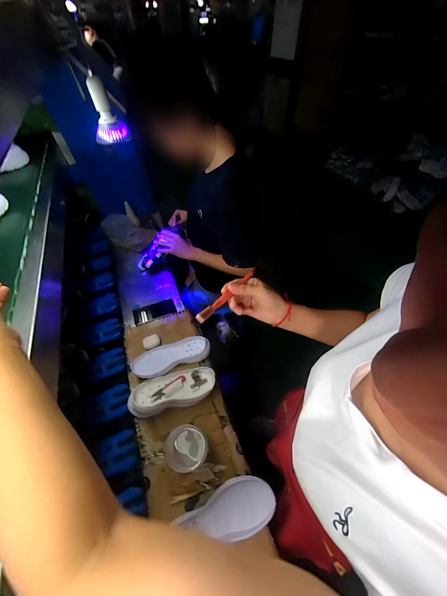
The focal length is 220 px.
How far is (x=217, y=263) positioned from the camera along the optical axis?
822mm

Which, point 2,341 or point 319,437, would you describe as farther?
point 319,437

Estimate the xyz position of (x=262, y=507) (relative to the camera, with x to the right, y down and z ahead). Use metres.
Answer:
(0.087, 0.468, 0.482)

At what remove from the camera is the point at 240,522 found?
477 mm

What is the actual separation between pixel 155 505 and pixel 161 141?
42.44 inches

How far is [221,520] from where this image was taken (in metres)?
0.480

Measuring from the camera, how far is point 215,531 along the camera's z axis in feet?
1.536

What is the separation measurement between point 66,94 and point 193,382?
1.235 meters

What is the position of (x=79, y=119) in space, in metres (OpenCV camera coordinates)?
(-0.632, -0.784, 0.946)

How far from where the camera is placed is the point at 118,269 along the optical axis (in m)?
1.031

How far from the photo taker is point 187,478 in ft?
1.731

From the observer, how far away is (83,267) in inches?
37.20

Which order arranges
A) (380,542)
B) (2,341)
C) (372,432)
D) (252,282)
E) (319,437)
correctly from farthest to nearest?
(252,282)
(319,437)
(2,341)
(372,432)
(380,542)

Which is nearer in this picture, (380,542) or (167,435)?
(380,542)

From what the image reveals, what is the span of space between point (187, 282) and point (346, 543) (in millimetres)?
1059

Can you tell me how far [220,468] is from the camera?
0.544 meters

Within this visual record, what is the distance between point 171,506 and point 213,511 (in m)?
0.102

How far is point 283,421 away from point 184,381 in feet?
1.077

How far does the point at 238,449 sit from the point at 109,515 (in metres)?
0.483

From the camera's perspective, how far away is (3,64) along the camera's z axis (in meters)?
0.475

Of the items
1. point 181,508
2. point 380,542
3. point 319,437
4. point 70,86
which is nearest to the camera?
point 380,542

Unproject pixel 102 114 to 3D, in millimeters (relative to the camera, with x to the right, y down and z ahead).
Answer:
(-303, -461, 541)

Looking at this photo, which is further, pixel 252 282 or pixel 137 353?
pixel 137 353
